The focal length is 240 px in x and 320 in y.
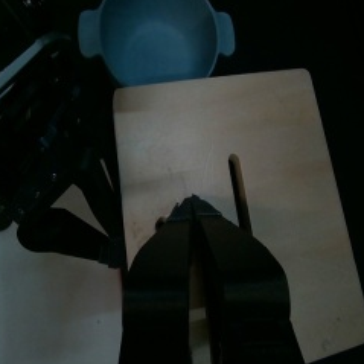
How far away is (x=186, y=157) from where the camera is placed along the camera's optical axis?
14.9cm

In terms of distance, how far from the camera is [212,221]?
10.7 centimetres

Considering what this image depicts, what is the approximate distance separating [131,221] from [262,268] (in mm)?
82

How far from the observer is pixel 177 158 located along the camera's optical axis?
0.148 m

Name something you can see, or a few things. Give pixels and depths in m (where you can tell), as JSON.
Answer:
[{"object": "wooden box", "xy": [273, 158], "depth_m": 0.159}, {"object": "blue-grey bowl", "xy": [151, 34]}]

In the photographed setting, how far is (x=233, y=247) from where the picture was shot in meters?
0.087

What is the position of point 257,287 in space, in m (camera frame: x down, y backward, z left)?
(0.024, -0.072, -0.023)

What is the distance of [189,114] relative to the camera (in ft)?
0.507

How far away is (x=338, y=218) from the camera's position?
0.160 m

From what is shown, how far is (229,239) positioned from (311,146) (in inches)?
4.26

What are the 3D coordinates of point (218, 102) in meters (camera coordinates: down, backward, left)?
(-0.040, -0.160, -0.024)

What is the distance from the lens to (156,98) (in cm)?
15.3

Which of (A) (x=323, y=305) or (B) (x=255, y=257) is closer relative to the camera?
(B) (x=255, y=257)

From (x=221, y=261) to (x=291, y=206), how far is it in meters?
0.094

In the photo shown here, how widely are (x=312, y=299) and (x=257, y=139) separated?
0.271ft

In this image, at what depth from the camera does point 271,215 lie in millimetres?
152

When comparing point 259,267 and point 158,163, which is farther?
point 158,163
